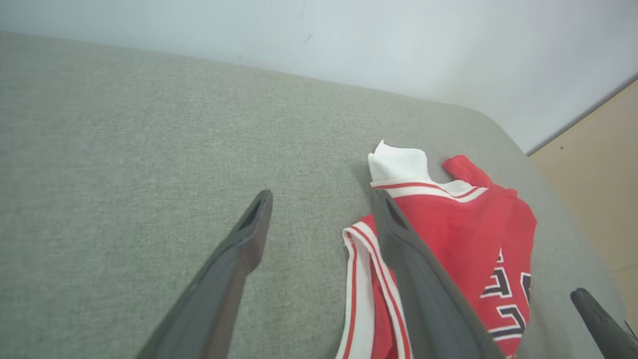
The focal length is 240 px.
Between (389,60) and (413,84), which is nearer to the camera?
(389,60)

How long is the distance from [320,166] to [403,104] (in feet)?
0.830

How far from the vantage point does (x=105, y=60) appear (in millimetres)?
249

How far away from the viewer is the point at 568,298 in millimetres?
287

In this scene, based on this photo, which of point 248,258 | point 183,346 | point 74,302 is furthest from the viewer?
point 74,302

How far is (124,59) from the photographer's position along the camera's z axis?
259 mm

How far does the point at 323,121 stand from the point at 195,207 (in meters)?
0.184

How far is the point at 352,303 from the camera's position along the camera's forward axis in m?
0.187

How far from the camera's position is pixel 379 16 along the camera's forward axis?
1.566 ft

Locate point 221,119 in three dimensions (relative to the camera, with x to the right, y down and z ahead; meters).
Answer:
(-0.101, -0.072, 0.245)

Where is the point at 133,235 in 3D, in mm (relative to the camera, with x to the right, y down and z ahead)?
(-126, 30, 160)

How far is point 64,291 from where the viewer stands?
0.434 ft

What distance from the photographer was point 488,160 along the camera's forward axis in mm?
393

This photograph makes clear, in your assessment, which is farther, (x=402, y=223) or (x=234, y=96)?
(x=234, y=96)

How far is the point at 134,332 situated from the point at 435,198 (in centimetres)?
23.2

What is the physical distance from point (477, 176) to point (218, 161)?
0.322 m

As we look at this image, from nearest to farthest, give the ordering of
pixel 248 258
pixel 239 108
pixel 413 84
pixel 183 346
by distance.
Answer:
pixel 183 346 < pixel 248 258 < pixel 239 108 < pixel 413 84

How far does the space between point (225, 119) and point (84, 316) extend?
7.47 inches

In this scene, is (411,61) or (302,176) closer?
(302,176)

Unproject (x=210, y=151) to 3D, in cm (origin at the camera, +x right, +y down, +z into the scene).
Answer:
(-9.9, -3.5, 21.7)

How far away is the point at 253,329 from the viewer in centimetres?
15.6

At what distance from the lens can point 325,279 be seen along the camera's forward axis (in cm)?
19.0

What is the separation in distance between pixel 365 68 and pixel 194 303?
1.989ft
